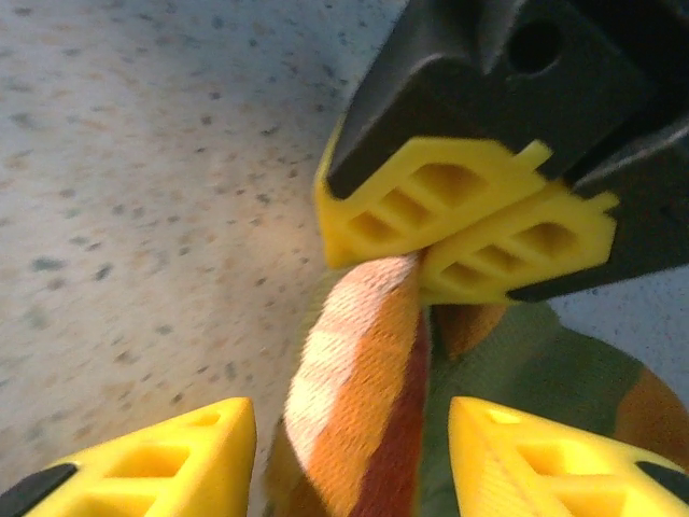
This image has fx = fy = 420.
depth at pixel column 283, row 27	13.2 cm.
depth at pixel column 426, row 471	12.9 cm.
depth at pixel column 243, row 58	12.3 cm.
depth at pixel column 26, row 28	9.4 cm.
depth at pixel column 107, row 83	10.1 cm.
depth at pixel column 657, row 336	24.6 cm.
